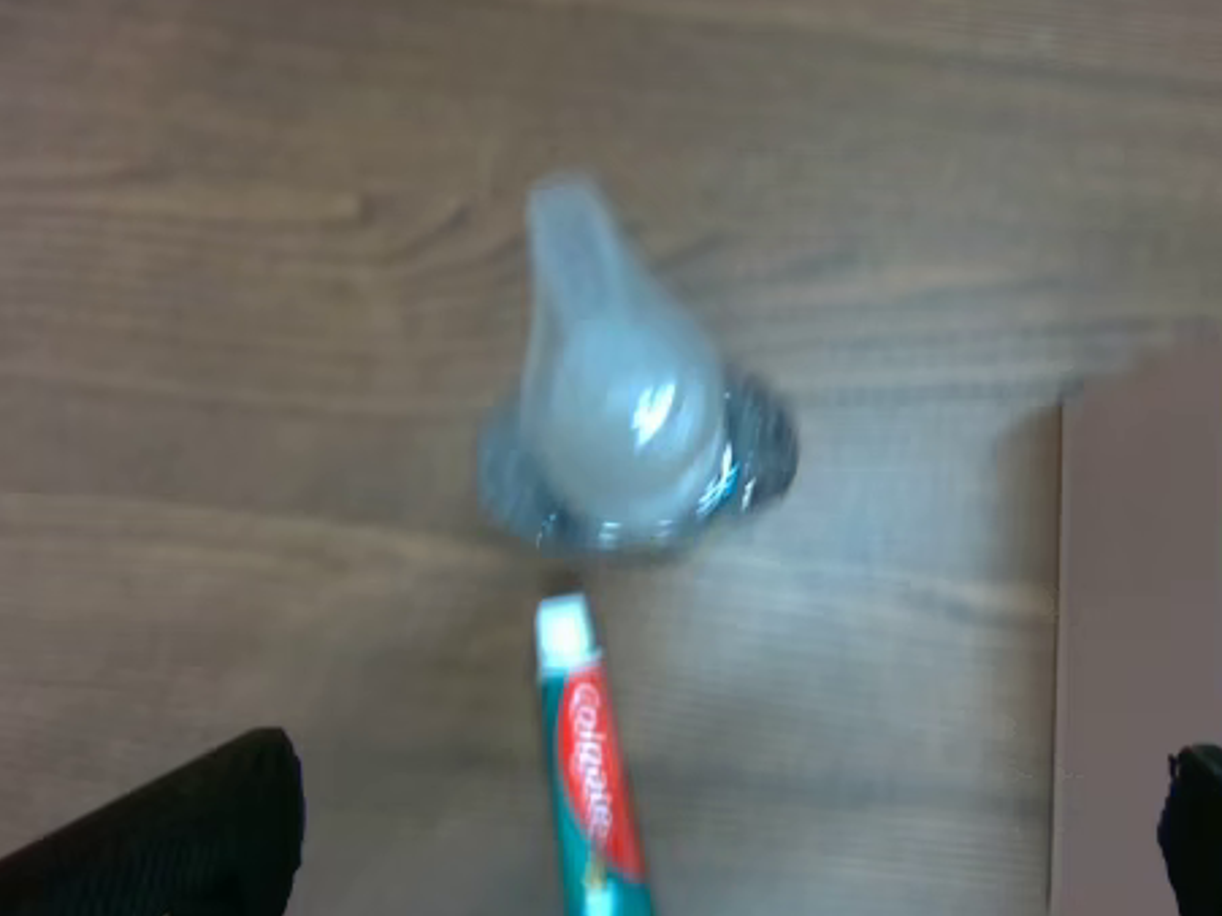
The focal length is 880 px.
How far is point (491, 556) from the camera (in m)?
0.31
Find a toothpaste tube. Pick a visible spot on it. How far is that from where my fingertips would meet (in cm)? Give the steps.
Where the fingertips would meet: pixel (731, 775), depth ≈ 9.5 cm
Toothpaste tube: pixel (608, 895), depth ≈ 28.2 cm
Forward = object depth − fingertip depth = 28.2 − 9.5 = 18.7 cm
Right of the fingertips ≈ -4.2 cm
Down from the fingertips ≈ 10.5 cm
Distance = √(forward² + right² + down²) = √(18.7² + (-4.2)² + 10.5²) = 21.9 cm
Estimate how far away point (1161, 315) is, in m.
0.34
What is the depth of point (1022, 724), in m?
0.32
